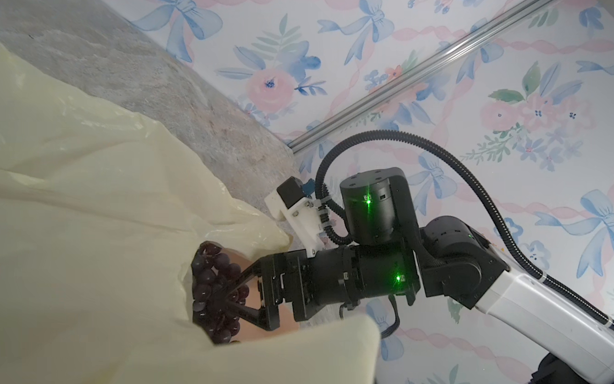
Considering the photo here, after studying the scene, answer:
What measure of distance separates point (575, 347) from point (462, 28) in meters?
0.80

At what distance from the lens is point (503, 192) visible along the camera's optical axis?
2.360ft

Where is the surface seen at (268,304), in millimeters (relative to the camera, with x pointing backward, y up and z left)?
(-322, -106, 36)

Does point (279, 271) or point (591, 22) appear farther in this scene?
point (591, 22)

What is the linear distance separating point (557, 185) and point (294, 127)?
0.73 m

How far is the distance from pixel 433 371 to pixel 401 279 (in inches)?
21.98

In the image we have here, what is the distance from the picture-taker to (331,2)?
650 mm

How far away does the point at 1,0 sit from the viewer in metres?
0.38

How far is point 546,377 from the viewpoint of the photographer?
12.80 inches

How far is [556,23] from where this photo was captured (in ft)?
2.44

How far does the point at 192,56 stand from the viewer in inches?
26.34

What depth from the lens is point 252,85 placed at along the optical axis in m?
0.78

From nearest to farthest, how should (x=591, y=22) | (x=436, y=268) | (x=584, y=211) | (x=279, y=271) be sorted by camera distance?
(x=436, y=268), (x=279, y=271), (x=584, y=211), (x=591, y=22)

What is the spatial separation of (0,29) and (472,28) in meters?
0.95

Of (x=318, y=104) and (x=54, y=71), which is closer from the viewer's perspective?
(x=54, y=71)

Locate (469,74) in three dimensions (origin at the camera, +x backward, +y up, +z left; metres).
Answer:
(-0.831, 0.322, -0.477)

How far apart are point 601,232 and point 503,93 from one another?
0.40m

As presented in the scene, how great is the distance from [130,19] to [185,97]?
5.70 inches

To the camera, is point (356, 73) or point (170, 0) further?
point (356, 73)

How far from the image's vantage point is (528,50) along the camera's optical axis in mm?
765

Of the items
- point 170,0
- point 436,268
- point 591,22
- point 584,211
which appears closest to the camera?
point 436,268

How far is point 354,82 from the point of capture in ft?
2.87

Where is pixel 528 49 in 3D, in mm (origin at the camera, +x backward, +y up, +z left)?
(-766, 371, -619)
